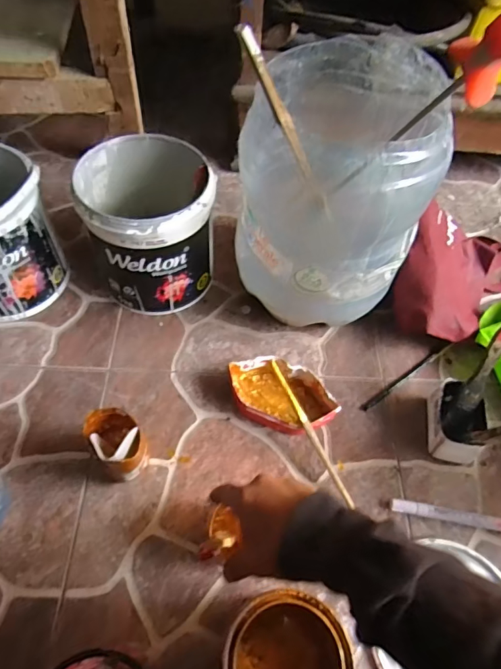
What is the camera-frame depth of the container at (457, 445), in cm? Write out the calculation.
Edges: (456, 379), (456, 464)
Physical size across the view ≈ 11.1 cm
Apparent size = 464 - 379 = 85 px
Focal length ≈ 440 px
Depth = focal length × physical size / apparent size = 440 × 11.1 / 85 = 57.5 cm
